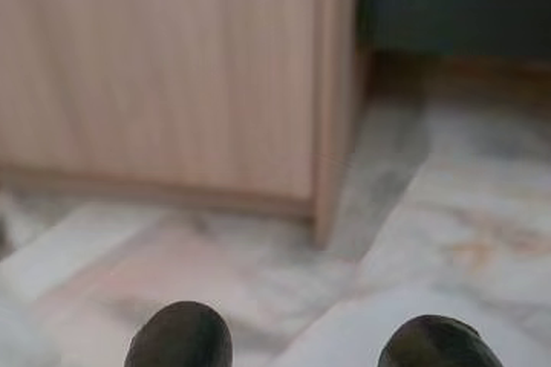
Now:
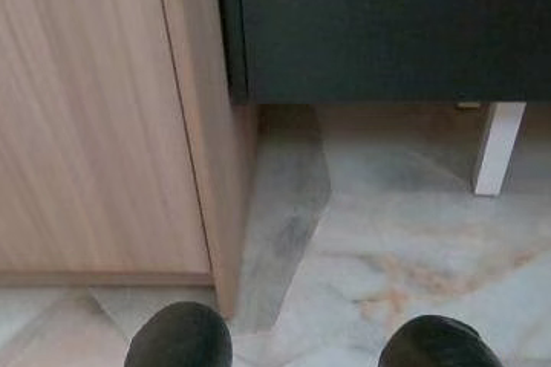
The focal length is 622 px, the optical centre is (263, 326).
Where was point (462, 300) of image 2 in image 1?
[545, 259]
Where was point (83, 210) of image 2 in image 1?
[210, 125]
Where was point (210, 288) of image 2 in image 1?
[308, 220]
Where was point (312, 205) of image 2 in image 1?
[410, 162]
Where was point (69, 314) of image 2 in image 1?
[177, 229]
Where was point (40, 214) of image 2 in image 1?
[171, 126]
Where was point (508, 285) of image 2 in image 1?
out of view
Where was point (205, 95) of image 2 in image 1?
[336, 27]
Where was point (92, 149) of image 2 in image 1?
[230, 65]
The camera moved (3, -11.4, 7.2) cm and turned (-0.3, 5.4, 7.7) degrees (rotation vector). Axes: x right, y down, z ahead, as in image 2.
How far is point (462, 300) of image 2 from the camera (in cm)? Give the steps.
Match in image 1: (545, 259)
Lens distortion: small
With the camera's turn undone = (545, 259) rotated by (0.3, -5.4, -7.7) degrees = (466, 226)
Parallax in y = 226 − 300 = -74 px
Pixels from centre = 226 − 326 = -100 px
Depth = (focal length × move down − pixels from centre × move ahead) ÷ parallax = (622 × (-11.4) − (-100) × 7.2) ÷ (-74) = (-7090.8 − (-720)) ÷ (-74) = -6370.8 ÷ (-74) = 86.1 cm
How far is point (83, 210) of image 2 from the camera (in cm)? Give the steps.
Match in image 1: (210, 125)
Lens distortion: small
With the camera's turn undone = (210, 125) rotated by (0.3, -5.4, -7.7) degrees = (123, 131)
Parallax in y = 131 − 210 = -79 px
Pixels from centre = 131 − 326 = -195 px
Depth = (focal length × move down − pixels from centre × move ahead) ÷ parallax = (622 × (-11.4) − (-195) × 7.2) ÷ (-79) = (-7090.8 − (-1404)) ÷ (-79) = -5686.8 ÷ (-79) = 72.0 cm
